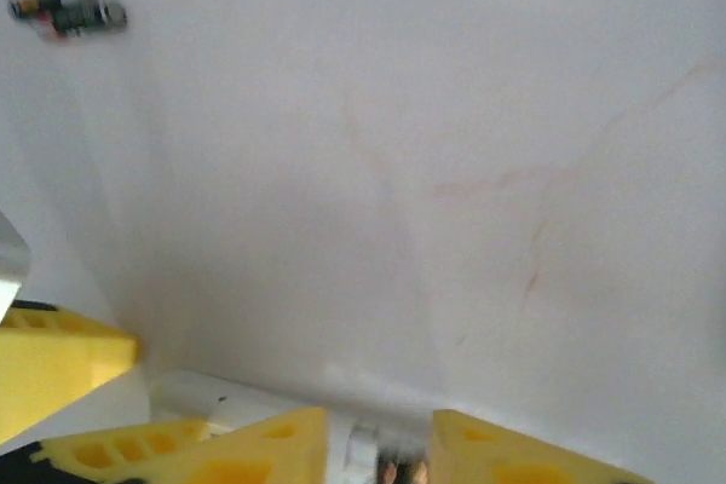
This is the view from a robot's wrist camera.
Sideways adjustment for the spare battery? left by 130mm
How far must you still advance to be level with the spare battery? roughly 151mm
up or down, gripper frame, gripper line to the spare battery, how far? up by 76mm
